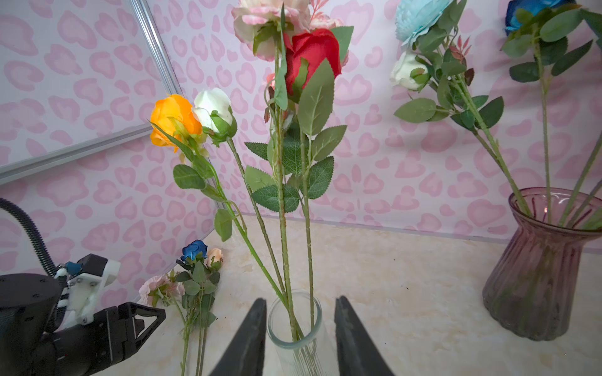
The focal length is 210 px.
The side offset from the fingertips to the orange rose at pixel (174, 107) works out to 15.3cm left.
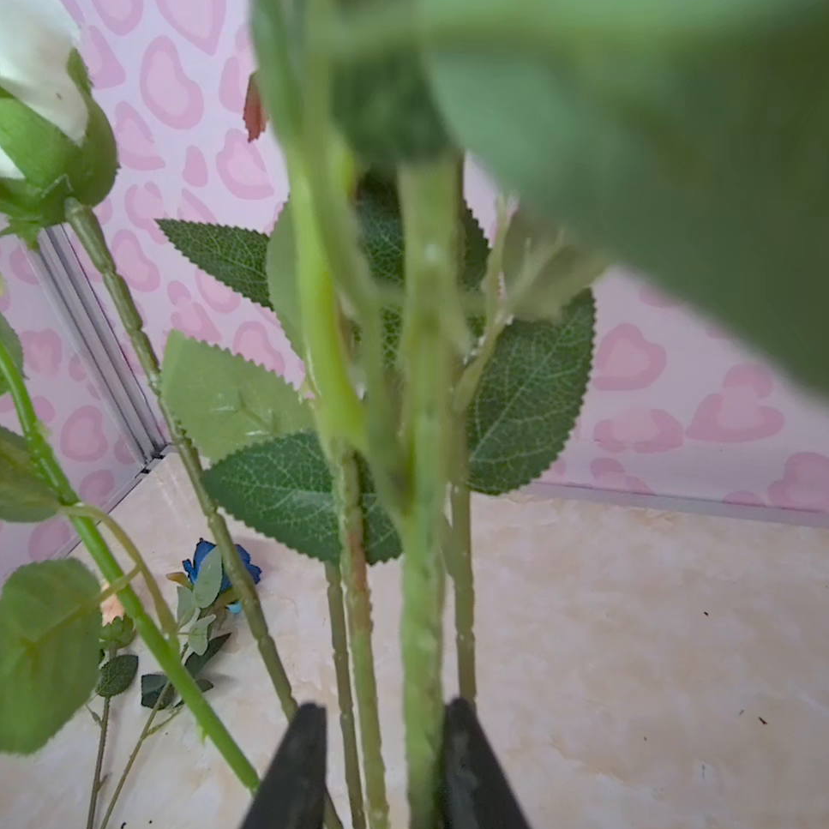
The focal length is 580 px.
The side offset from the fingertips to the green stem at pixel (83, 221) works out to 7.9cm left.
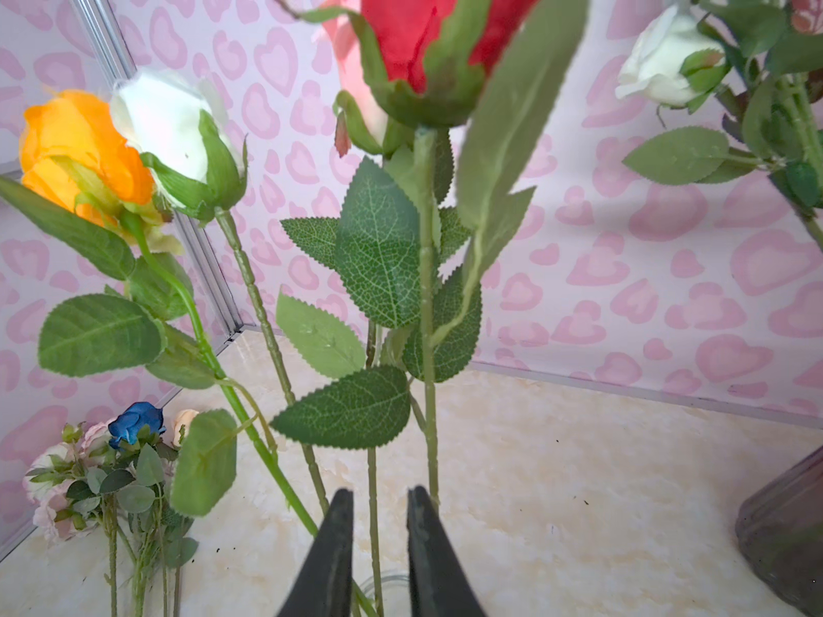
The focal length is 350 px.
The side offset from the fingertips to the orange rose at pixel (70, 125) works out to 13.4cm left.
